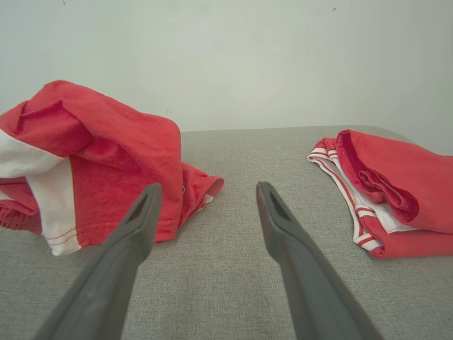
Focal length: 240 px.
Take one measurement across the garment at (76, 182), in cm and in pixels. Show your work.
Real size ≈ 14.0 cm
Edges: (29, 230), (145, 114)
Size in the image = √((145 − 29)² + (230 − 114)²) = 164 px
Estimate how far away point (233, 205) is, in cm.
26.2
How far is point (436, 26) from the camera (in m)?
0.485
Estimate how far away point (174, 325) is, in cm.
17.1
